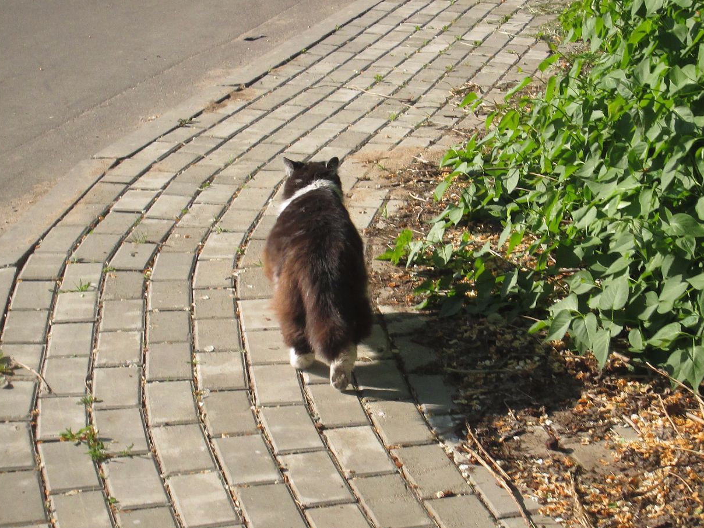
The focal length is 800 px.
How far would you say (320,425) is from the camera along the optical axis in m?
3.94

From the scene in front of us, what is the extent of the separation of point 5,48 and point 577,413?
7759mm

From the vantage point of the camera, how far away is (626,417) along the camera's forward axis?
4031mm

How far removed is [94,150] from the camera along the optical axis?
6.89m

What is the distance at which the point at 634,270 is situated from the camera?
431 cm

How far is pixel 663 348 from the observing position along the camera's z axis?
3.94 m

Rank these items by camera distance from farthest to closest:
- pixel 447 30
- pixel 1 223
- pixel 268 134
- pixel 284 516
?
1. pixel 447 30
2. pixel 268 134
3. pixel 1 223
4. pixel 284 516

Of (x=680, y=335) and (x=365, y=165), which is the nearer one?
(x=680, y=335)

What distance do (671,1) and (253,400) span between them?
2.86 metres

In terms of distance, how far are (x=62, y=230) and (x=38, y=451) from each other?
2.25 meters

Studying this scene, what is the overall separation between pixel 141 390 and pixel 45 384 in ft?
1.61

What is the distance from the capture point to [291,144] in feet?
22.5

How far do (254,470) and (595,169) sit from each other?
255 centimetres

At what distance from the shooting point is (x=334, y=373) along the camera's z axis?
4096 millimetres

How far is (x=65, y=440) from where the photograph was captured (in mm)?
3732

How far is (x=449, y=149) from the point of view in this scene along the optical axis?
617 centimetres

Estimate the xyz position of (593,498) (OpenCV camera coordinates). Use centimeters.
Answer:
(106, 103, 351)

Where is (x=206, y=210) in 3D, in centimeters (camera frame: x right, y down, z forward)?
(-106, -39, 586)

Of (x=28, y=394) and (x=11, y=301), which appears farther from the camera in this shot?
(x=11, y=301)

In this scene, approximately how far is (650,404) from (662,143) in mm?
1331

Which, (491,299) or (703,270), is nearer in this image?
(703,270)

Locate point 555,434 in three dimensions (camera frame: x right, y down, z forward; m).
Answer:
(1.00, 0.84, 3.93)

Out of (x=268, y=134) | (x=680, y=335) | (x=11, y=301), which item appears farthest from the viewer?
(x=268, y=134)
